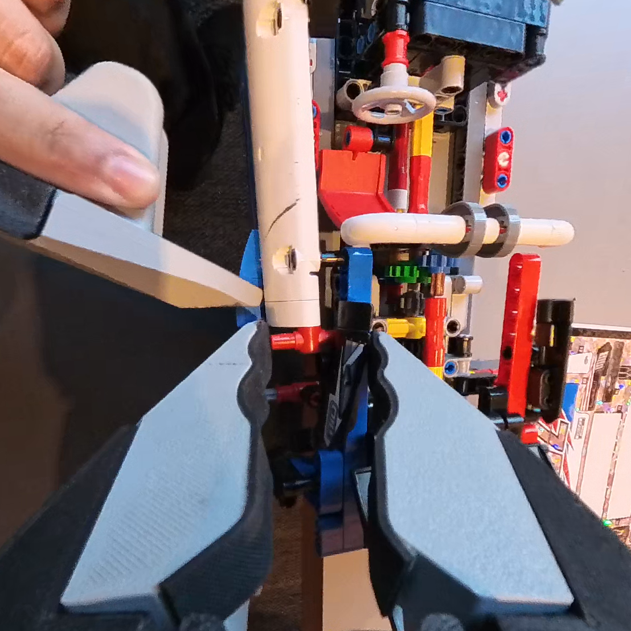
The depth at pixel (285, 575) is 0.926 metres.
The direct distance between the smooth white curved panel at (282, 140) and the lego model at (418, 188) works out to 0.047 metres.
The distance of the red seat at (350, 185) from the small grey steering wheel at (393, 102) is about 0.026 metres.
The depth at pixel (68, 324) is 0.275 metres.
The camera sees the lego model at (418, 188) at a depth of 0.159 metres.
The distance between the lens and the red seat at (350, 185) is 0.159 metres.
